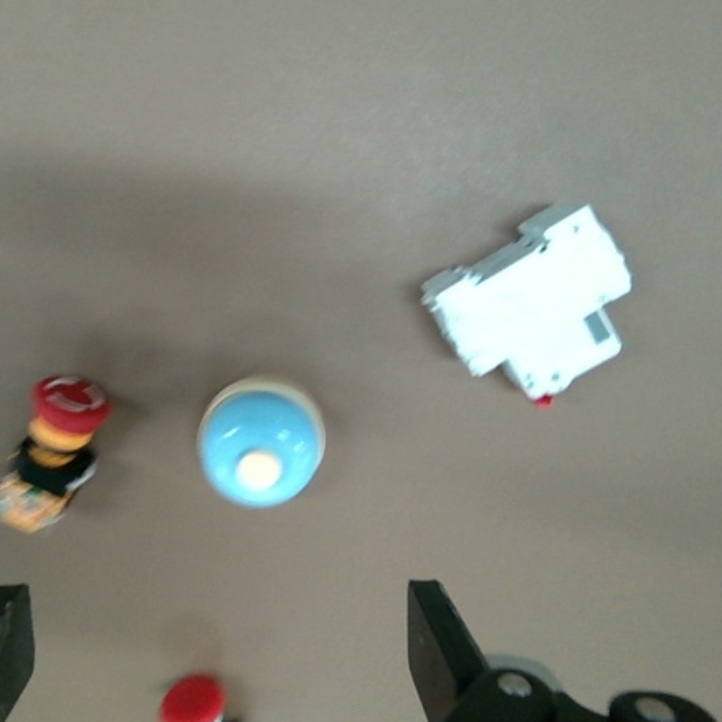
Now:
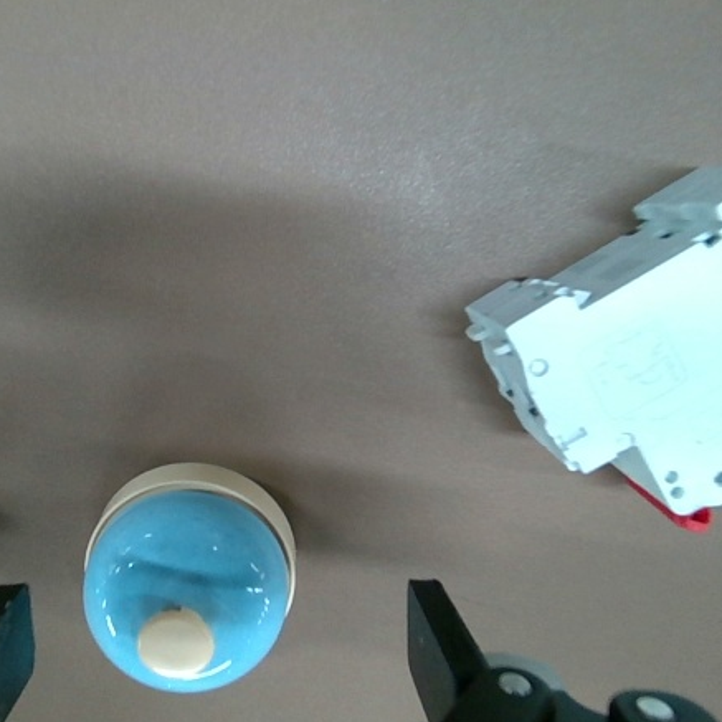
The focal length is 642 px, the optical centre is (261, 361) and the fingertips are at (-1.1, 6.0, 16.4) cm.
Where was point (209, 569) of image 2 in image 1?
[275, 432]
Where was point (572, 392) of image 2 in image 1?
[472, 330]
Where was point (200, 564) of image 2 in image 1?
[270, 429]
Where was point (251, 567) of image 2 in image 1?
[299, 432]
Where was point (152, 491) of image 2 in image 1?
[240, 392]
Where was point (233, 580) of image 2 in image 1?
[289, 438]
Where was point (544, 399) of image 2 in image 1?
[457, 334]
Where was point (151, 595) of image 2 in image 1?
[243, 446]
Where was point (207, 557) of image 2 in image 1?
[273, 426]
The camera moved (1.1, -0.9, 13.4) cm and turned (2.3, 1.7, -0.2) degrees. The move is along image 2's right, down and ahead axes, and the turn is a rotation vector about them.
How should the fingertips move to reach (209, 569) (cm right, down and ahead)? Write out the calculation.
Same point in image 1: (275, 432)
Lens distortion: small
Corrected for the turn = (275, 432) rotated by (-2.3, -1.7, 0.2) degrees = (256, 458)
Shift in y = 458 - 569 = -111 px
Pixels from centre = 458 - 361 = 97 px
Depth = (focal length * move down - pixels from centre * move ahead) / shift = (642 * (-0.9) - 97 * 13.4) / (-111) = (-577.8 - 1299.8) / (-111) = -1877.6 / (-111) = 16.9 cm
Right of the camera = (x - centre x) * depth / focal length = (209 - 261) * 16.9 / 642 = -1.4 cm
Down from the camera = (y - centre y) * depth / focal length = (569 - 361) * 16.9 / 642 = 5.5 cm
Offset = (right, down, depth) - fingertips = (-1.4, 5.5, 16.9) - (-1.1, 6.0, 16.4) = (-0.3, -0.5, 0.5) cm
Would the fingertips close on that exact spot? maybe
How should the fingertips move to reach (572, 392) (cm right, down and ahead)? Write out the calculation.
Same point in image 1: (472, 330)
Lens distortion: small
Corrected for the turn = (472, 330) rotated by (-2.3, -1.7, 0.2) degrees = (451, 357)
Shift in x = 451 - 572 = -121 px
Pixels from centre = 451 - 261 = 190 px
Depth = (focal length * move right - pixels from centre * move ahead) / shift = (642 * 1.1 - 190 * 13.4) / (-121) = (706.2 - 2546) / (-121) = -1839.8 / (-121) = 15.2 cm
Right of the camera = (x - centre x) * depth / focal length = (572 - 261) * 15.2 / 642 = 7.4 cm
Down from the camera = (y - centre y) * depth / focal length = (392 - 361) * 15.2 / 642 = 0.7 cm
Offset = (right, down, depth) - fingertips = (7.4, 0.7, 15.2) - (-1.1, 6.0, 16.4) = (8.5, -5.3, -1.2) cm
Would the fingertips close on that exact spot? no
